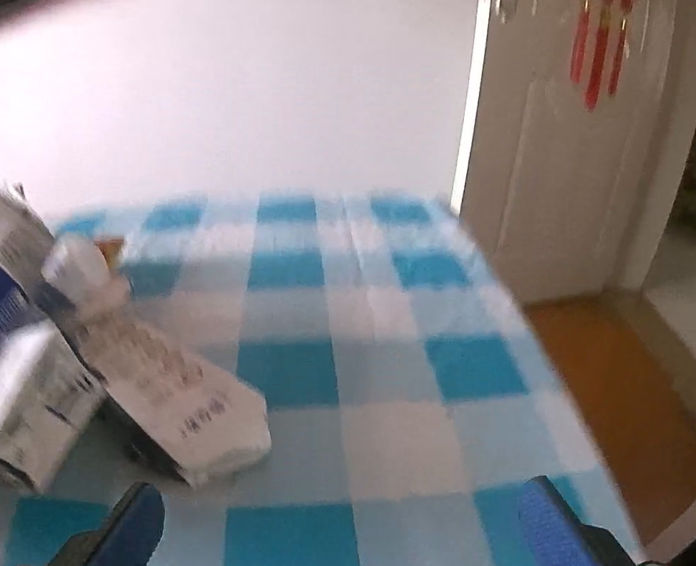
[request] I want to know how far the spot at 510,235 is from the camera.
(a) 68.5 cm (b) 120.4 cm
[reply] b
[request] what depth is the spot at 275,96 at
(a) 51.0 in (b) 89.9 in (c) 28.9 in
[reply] a
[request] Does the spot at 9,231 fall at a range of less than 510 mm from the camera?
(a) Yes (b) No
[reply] a
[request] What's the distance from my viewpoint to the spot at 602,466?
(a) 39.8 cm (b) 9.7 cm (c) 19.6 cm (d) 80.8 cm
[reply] c
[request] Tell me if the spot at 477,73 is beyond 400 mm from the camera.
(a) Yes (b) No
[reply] a
